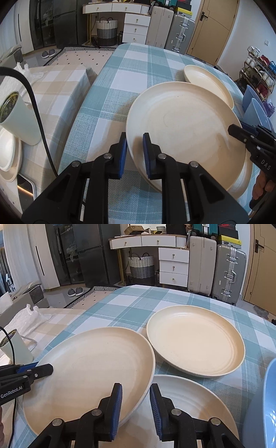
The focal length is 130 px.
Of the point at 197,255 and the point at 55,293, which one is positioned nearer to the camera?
the point at 197,255

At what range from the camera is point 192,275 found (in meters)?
1.519

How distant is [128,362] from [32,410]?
164 mm

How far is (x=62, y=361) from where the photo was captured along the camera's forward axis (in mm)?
195

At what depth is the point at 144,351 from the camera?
17.9 centimetres

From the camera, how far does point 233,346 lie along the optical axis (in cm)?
23.9

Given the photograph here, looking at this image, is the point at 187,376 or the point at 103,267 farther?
the point at 103,267

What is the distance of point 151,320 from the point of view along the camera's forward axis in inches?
11.36

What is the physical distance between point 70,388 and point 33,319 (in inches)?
25.14

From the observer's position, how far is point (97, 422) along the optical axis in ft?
0.203

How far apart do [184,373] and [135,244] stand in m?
1.899

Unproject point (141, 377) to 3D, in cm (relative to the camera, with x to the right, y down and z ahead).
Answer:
(0.5, 5.0, 15.5)

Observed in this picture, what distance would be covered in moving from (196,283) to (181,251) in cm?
48.4

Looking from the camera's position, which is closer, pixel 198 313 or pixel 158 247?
pixel 198 313

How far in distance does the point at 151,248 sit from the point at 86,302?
50.23 inches

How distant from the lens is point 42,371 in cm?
16.5

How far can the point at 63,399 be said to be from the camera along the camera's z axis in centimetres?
14.3

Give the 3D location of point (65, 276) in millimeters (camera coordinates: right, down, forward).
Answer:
(-1668, -1464, 2520)

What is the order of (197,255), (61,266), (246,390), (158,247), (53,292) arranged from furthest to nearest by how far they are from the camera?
(53,292) → (61,266) → (158,247) → (197,255) → (246,390)

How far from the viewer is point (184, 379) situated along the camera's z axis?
167 millimetres

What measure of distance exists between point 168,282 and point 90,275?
1410mm

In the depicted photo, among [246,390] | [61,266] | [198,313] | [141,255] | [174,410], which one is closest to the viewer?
[174,410]

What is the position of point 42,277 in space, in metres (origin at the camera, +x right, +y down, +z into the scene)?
(-2.504, -1.674, 2.575)
